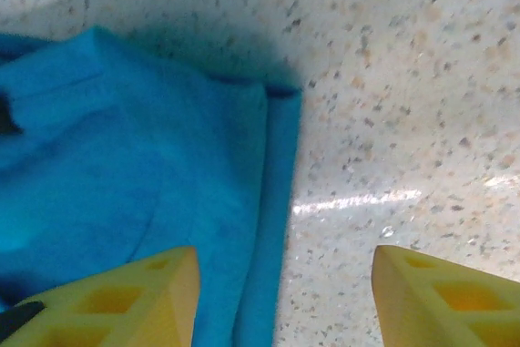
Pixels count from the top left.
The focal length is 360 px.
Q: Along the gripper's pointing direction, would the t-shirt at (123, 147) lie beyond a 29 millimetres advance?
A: yes
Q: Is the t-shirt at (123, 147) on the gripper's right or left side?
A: Left, as far as I can tell.
